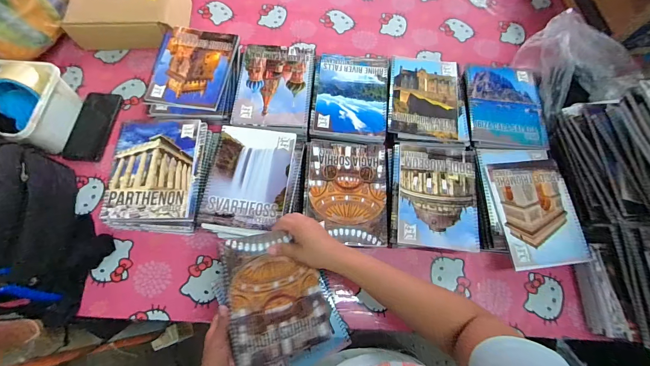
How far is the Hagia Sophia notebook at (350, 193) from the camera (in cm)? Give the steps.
Edges: (346, 142), (346, 245)
Actual size ~ 19.4 cm
Apparent size = 245 - 142 = 103 px
Focal length ~ 300 px
Depth = focal length * actual size / apparent size = 300 * 19.4 / 103 = 56.5 cm
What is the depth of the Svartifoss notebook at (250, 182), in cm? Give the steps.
Edges: (267, 129), (238, 236)
Actual size ~ 20.8 cm
Apparent size = sqrt((267 - 238)**2 + (236 - 129)**2) = 111 px
Depth = focal length * actual size / apparent size = 300 * 20.8 / 111 = 56.2 cm
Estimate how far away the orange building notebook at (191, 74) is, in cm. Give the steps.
Edges: (204, 31), (180, 107)
Actual size ~ 16.9 cm
Apparent size = sqrt((204 - 180)**2 + (107 - 31)**2) = 80 px
Depth = focal length * actual size / apparent size = 300 * 16.9 / 80 = 63.4 cm
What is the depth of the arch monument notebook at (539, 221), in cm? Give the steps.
Edges: (523, 161), (554, 266)
Actual size ~ 20.5 cm
Apparent size = sqrt((554 - 523)**2 + (266 - 161)**2) = 109 px
Depth = focal length * actual size / apparent size = 300 * 20.5 / 109 = 56.4 cm
